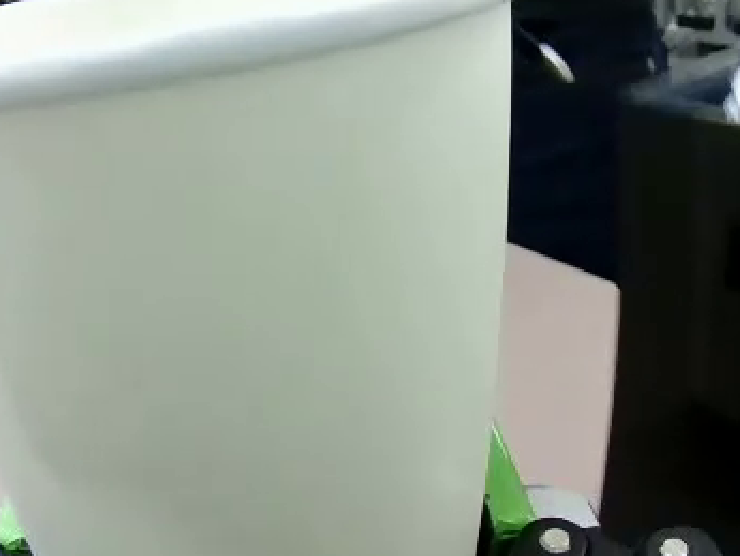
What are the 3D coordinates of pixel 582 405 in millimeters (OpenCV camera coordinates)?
(84, 50, 296)

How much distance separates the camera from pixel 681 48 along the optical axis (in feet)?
15.627

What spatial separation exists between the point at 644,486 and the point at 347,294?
160 millimetres

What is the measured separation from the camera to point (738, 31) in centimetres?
457.9

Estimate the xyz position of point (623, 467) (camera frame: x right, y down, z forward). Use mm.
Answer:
(70, 51, 201)

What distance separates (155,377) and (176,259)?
0.012m

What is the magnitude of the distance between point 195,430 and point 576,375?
0.877 ft

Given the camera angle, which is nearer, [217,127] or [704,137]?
[217,127]

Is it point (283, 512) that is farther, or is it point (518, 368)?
point (518, 368)

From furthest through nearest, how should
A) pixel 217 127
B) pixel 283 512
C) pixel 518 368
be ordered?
pixel 518 368 > pixel 283 512 > pixel 217 127

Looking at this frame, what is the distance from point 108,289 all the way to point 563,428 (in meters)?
0.252

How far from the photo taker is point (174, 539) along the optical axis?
0.246ft

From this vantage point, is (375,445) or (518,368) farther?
(518,368)

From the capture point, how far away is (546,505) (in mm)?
113

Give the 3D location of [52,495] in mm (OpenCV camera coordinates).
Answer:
(-33, 23, 75)

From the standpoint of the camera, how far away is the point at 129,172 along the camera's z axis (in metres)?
0.054

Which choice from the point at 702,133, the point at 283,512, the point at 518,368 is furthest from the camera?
the point at 518,368

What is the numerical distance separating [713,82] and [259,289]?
15.5 cm

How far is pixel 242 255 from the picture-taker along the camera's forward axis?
6.0 centimetres

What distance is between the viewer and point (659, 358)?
0.177 m

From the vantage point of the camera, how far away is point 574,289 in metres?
0.375

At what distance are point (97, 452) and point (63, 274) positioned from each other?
0.020 metres

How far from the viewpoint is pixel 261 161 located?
0.185 ft
